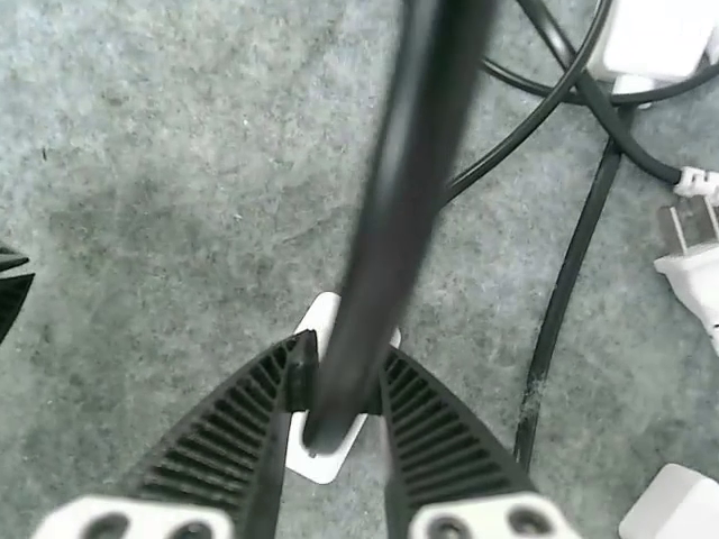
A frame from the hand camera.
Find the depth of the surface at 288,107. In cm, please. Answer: 16.5 centimetres
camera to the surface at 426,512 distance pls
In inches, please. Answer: 3.0 inches
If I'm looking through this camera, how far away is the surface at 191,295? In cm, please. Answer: 16.3 centimetres
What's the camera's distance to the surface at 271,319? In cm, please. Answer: 16.3 centimetres
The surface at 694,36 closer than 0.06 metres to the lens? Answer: No
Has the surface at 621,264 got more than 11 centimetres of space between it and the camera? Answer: Yes
